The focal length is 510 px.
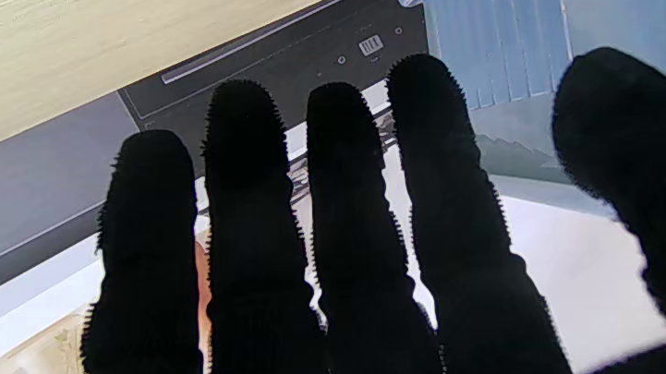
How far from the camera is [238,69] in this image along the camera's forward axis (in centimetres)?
52.3

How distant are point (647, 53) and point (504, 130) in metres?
0.102

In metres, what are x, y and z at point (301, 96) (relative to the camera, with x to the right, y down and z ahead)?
(-0.033, -0.099, 0.546)

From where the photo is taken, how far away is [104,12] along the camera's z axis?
11.74 inches

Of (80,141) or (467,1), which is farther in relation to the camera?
(80,141)

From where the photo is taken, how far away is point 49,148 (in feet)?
1.625

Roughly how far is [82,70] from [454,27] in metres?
0.269

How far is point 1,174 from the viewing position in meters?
0.482

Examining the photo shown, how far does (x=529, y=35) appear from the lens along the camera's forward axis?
0.225m

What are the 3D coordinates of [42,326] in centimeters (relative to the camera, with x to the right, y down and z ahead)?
(-27.2, 12.9, 50.1)

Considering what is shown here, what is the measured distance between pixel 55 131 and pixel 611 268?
67.1 cm

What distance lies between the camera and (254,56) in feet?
1.719

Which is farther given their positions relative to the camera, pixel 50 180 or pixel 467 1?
pixel 50 180

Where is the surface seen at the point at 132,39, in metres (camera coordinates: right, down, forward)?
(-0.142, -0.106, 0.358)

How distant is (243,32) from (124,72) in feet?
0.387

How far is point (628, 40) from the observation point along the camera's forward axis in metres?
0.171

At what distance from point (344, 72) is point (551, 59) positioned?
0.361 meters

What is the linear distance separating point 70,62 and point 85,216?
8.04 inches

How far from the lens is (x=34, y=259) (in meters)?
0.493

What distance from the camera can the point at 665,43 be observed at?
0.161 m
